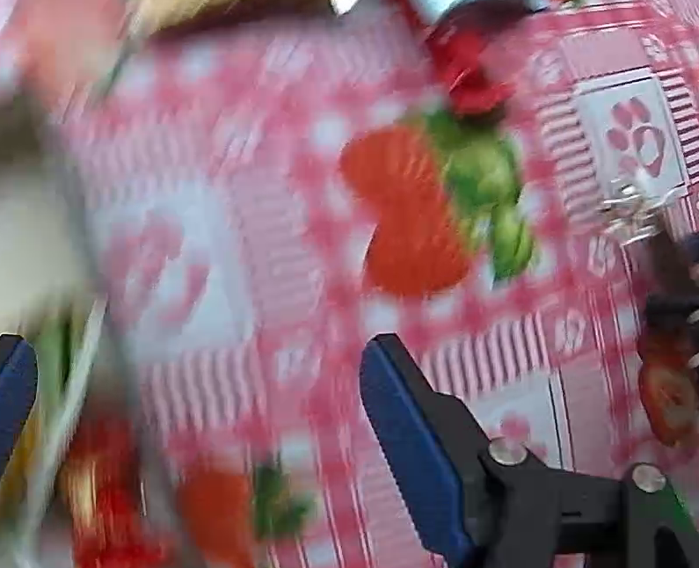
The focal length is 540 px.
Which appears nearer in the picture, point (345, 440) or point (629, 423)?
point (345, 440)

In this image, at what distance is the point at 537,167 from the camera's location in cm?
26.1

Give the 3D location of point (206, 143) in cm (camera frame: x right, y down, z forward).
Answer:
(-6.1, -6.1, 22.4)

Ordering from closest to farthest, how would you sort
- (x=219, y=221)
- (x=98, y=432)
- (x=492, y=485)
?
(x=492, y=485) → (x=98, y=432) → (x=219, y=221)

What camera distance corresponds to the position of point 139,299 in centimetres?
21.5

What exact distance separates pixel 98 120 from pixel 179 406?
132mm

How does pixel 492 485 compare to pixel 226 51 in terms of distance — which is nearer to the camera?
pixel 492 485

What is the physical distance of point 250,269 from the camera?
22.6 cm

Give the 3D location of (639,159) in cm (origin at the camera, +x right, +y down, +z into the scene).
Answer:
(17.4, -6.2, 28.0)

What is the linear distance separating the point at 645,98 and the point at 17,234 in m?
0.35

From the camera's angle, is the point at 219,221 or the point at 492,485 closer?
the point at 492,485

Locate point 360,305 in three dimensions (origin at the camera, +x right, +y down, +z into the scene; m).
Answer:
(0.005, 0.009, 0.237)

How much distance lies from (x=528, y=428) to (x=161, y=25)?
26.4 centimetres

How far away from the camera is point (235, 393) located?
224 mm

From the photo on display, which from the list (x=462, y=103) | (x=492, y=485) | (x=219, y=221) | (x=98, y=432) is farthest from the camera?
(x=462, y=103)

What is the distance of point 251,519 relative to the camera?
224 millimetres

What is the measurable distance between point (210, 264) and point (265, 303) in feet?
0.10

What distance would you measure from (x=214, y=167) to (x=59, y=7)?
115mm

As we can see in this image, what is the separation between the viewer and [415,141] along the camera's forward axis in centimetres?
24.6

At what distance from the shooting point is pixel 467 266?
0.25m

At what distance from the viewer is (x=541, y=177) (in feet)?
0.86

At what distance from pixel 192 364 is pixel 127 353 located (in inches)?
1.10

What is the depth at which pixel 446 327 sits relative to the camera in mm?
246
